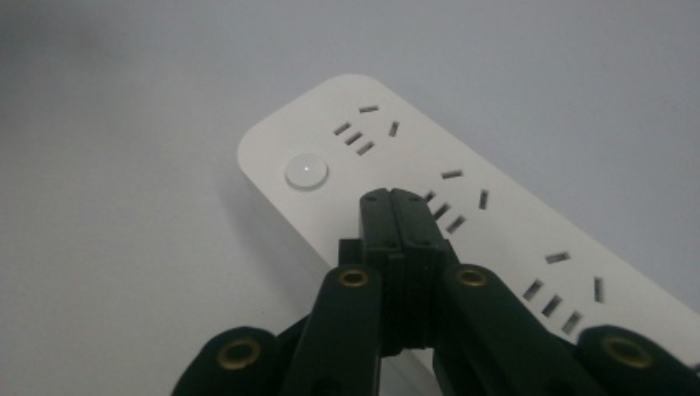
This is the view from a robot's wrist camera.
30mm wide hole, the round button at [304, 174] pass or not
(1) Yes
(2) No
(1) Yes

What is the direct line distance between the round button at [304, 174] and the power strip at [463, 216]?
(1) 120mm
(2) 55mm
(2) 55mm

